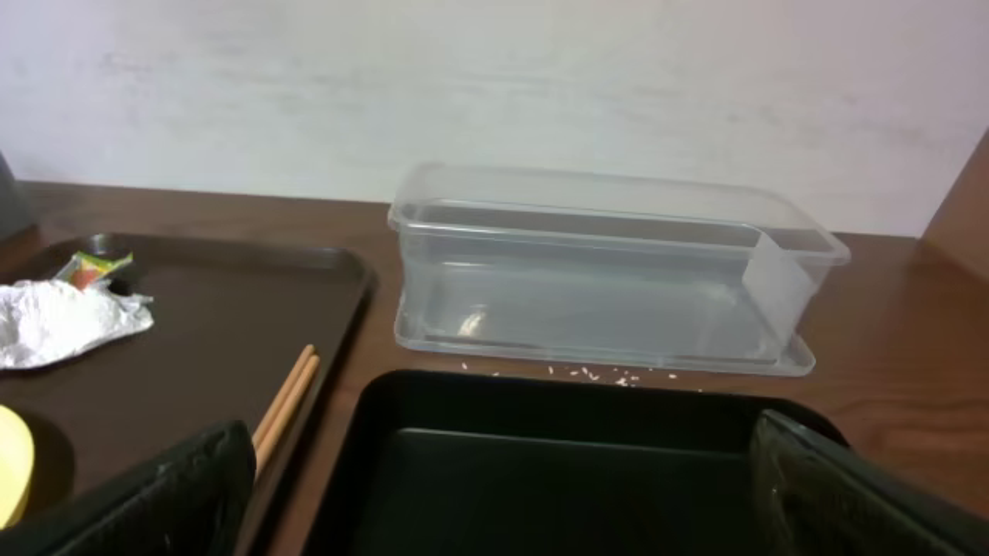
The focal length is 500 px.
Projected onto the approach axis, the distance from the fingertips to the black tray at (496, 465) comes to 15 centimeters.
